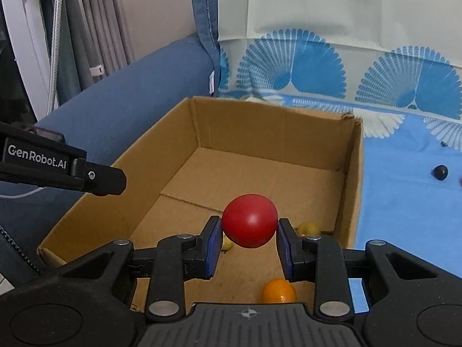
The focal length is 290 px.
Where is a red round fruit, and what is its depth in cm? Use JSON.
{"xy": [249, 218], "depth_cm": 13.0}
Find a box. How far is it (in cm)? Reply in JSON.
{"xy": [210, 151], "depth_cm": 50.5}
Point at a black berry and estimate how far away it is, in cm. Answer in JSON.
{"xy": [441, 171], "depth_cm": 42.5}
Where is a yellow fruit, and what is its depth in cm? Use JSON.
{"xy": [277, 291], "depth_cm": 25.8}
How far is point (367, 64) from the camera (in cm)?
58.8
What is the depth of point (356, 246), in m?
0.361
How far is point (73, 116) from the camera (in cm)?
40.0
